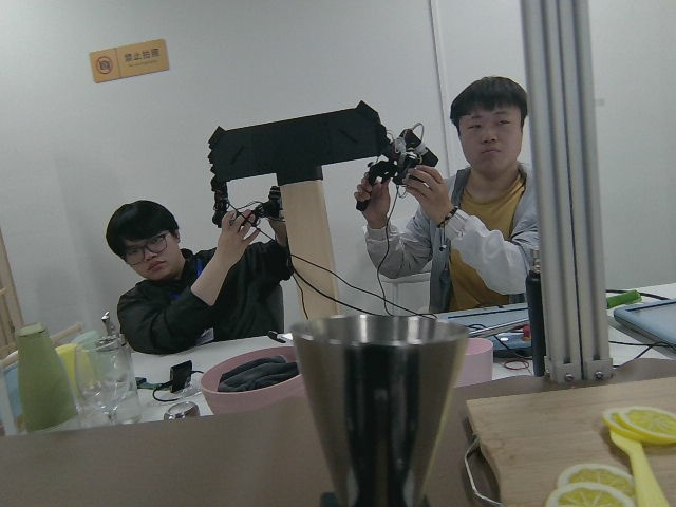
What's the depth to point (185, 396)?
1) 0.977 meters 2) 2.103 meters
1
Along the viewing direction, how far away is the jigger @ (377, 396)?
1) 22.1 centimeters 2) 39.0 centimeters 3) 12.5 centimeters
3
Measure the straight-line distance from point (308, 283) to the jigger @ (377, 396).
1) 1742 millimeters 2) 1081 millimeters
2
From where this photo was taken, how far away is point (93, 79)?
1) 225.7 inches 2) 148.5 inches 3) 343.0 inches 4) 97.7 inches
4
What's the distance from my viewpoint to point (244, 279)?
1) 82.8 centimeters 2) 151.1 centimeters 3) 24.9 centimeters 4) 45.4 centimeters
2
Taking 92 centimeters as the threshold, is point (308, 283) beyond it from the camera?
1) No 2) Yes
2
